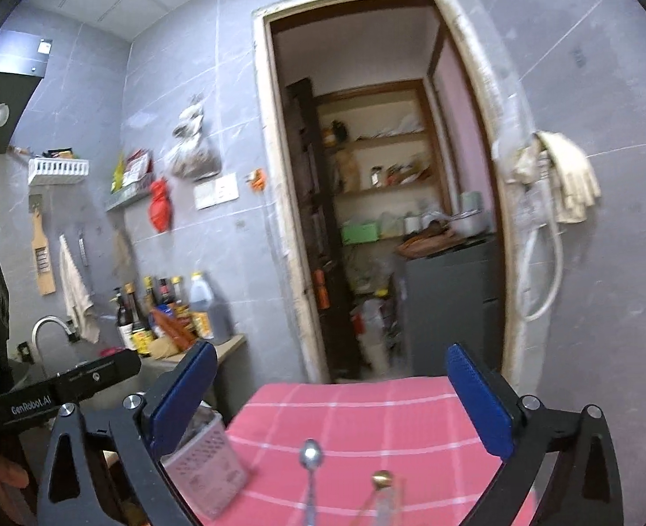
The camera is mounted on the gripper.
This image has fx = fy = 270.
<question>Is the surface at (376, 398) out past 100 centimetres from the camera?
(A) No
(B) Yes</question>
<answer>A</answer>
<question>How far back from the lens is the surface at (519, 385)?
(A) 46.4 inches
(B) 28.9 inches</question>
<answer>B</answer>
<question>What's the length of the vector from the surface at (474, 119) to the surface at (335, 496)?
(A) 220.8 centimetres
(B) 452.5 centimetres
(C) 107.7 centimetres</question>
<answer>C</answer>
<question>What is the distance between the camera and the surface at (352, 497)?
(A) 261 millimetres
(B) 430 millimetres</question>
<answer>A</answer>
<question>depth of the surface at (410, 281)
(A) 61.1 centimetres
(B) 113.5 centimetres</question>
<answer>B</answer>
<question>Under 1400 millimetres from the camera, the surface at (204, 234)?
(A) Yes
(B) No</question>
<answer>A</answer>
